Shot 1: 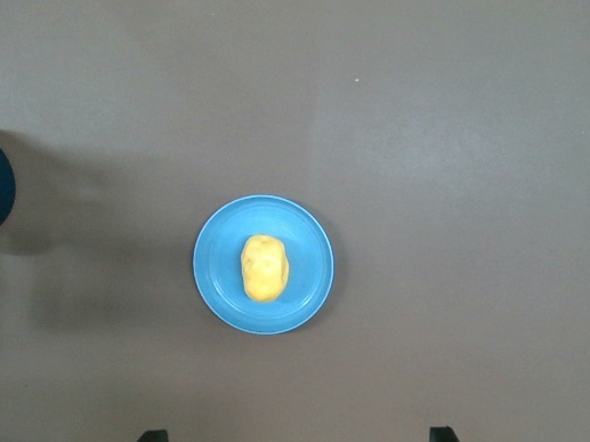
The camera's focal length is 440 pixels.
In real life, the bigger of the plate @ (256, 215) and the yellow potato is the plate.
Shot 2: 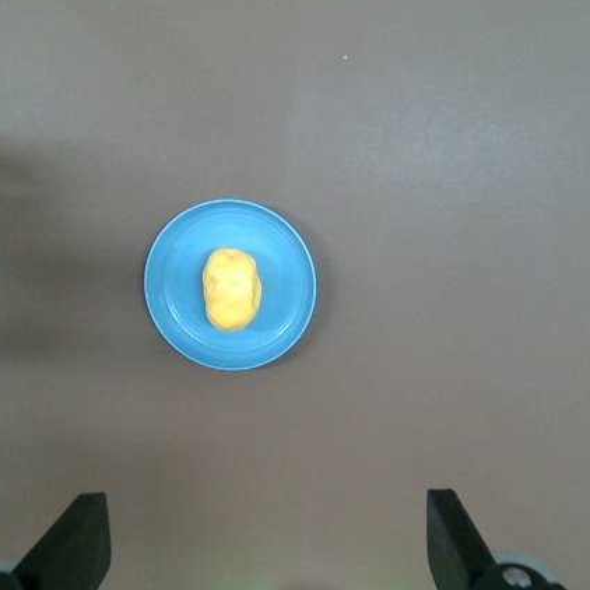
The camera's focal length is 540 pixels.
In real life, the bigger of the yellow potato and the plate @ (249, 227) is the plate.
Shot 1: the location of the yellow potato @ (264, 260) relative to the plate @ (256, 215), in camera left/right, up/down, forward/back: 1.6 centimeters to the right, 6.5 centimeters down and 3.5 centimeters back
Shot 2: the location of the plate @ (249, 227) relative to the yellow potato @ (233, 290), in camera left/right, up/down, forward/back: 1.3 centimeters to the right, 7.3 centimeters up and 3.3 centimeters forward
